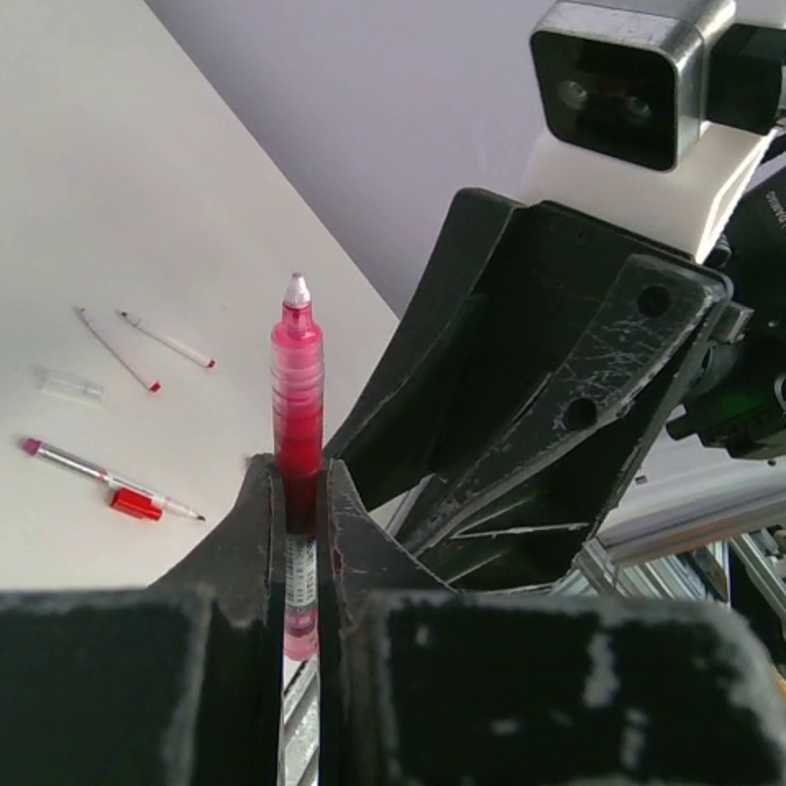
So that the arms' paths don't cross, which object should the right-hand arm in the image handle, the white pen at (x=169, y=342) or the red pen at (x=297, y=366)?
the red pen
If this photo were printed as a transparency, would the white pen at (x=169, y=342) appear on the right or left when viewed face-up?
left
